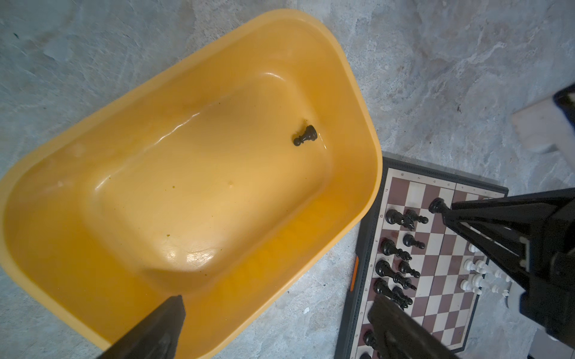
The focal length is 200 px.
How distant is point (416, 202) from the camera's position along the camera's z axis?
27.4cm

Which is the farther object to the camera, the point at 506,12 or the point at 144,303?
the point at 506,12

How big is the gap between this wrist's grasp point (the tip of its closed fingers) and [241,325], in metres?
0.080

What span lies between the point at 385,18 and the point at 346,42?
61 millimetres

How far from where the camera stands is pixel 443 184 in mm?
284

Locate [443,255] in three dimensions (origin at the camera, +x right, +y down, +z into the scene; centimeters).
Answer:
(25.7, 9.3, 31.0)

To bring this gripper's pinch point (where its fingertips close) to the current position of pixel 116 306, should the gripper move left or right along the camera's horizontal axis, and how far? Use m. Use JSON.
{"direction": "left", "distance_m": 0.117}

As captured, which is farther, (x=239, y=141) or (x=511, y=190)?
(x=511, y=190)

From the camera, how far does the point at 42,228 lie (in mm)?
131

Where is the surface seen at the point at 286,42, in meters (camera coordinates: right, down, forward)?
(0.007, -0.111, 0.160)

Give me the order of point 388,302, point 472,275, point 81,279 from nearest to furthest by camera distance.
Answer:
point 388,302, point 81,279, point 472,275

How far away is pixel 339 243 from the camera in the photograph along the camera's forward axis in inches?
10.36

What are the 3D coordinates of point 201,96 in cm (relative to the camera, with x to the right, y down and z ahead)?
(-6.3, -7.4, 16.8)

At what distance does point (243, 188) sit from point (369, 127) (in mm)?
127

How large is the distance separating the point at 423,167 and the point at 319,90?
0.185 metres

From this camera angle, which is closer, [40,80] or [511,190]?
[40,80]

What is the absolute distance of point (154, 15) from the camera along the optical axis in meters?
0.163

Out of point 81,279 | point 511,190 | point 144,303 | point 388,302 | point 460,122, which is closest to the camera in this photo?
point 388,302

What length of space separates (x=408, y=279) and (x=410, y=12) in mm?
323

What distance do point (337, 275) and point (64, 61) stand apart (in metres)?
0.330

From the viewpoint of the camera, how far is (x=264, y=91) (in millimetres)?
197

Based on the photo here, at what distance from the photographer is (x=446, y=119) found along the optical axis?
29.0cm

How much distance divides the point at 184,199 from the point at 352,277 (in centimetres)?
23.0

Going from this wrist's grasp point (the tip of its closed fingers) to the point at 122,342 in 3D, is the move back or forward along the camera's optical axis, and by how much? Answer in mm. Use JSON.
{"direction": "back", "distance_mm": 30}

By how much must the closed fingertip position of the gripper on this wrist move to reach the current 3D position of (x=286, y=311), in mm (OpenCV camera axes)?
(12, 88, 154)

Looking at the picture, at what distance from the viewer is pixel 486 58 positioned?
300mm

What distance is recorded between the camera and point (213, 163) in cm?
19.0
